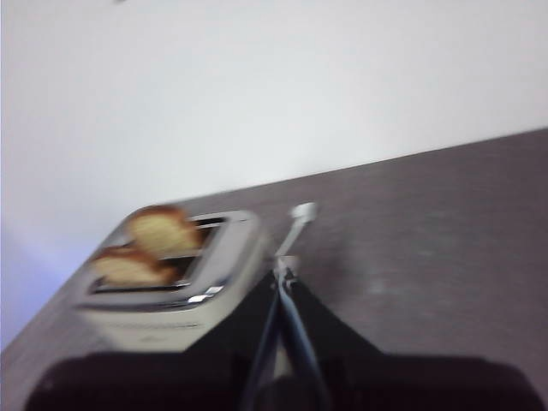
the spot at [505, 193] depth (from camera) - 59.0 cm
depth of the spot at [114, 299] - 44.2 cm
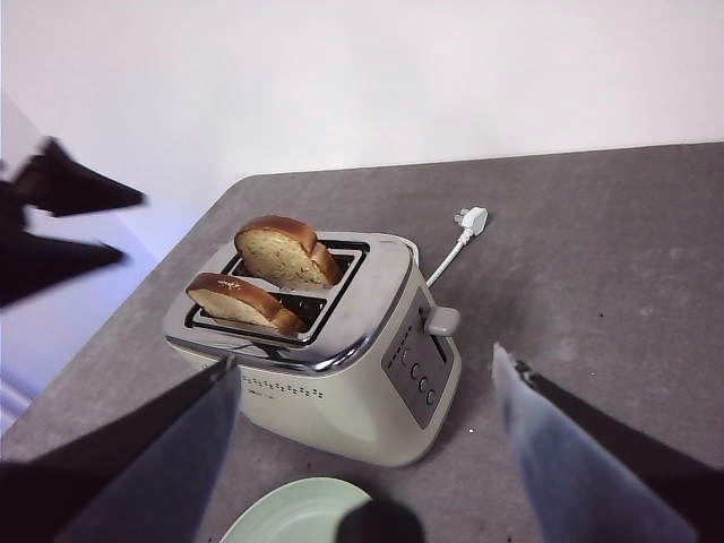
the spot at [109, 45] depth (from camera) - 98.5 cm
depth of the spot at [427, 126] - 82.3 cm
